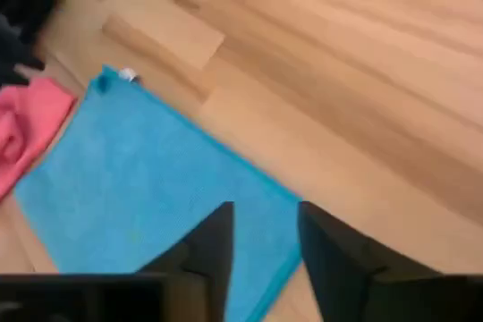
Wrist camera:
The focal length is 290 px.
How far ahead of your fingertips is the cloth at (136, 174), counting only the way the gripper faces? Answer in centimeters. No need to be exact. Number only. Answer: 16
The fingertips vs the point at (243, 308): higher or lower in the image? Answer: higher
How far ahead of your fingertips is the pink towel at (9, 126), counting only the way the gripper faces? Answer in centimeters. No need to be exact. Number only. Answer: 25
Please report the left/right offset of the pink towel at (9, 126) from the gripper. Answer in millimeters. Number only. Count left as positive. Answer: +300
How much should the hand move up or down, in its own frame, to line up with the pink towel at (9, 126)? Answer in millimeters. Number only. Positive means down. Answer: +28
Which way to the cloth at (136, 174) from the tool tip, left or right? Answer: left
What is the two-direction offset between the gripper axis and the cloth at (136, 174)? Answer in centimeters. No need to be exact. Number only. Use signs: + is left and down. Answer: +12, +5
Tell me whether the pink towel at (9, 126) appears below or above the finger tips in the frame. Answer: above
